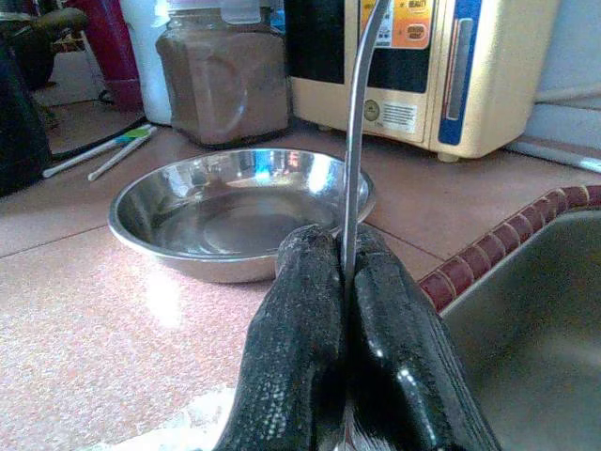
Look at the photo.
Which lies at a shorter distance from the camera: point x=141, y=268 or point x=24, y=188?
point x=141, y=268
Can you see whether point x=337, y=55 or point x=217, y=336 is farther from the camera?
point x=337, y=55
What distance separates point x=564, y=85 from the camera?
14.1 inches
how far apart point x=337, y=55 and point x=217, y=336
10.9 inches
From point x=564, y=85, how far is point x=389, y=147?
6.9 inches
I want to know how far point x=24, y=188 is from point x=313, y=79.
11.3 inches
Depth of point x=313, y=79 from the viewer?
14.9 inches
